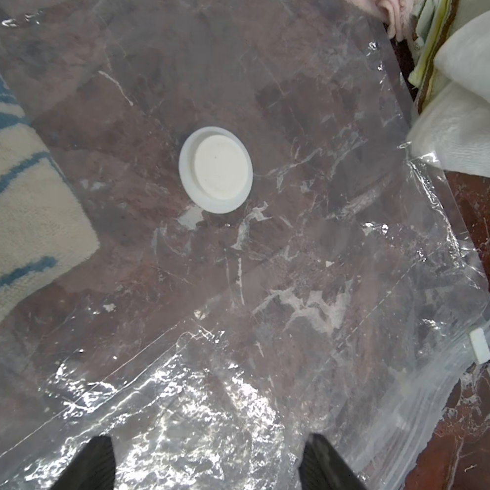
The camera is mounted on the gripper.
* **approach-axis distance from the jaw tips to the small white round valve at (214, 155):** 0.157 m
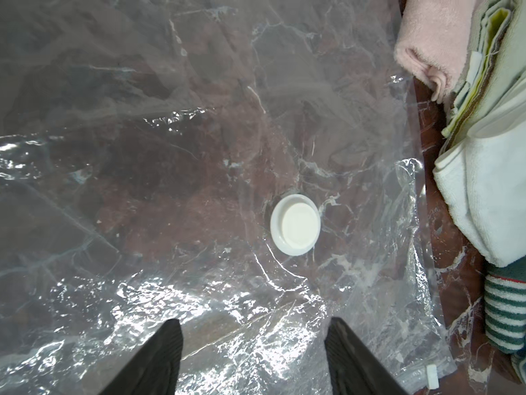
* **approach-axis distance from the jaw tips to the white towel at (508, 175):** 0.204 m
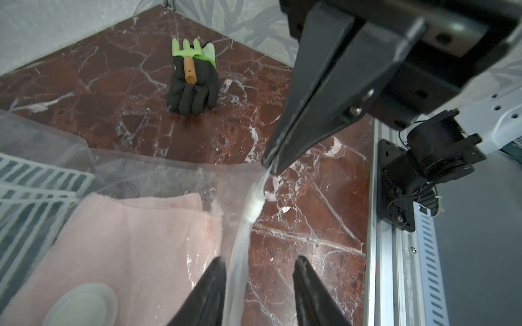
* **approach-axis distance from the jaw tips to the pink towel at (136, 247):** 0.084 m
